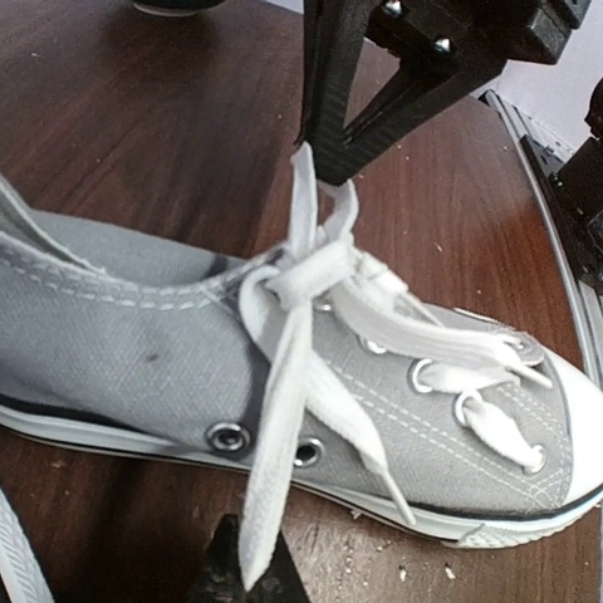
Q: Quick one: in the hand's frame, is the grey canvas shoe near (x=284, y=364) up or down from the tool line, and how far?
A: Up by 0.046 metres.
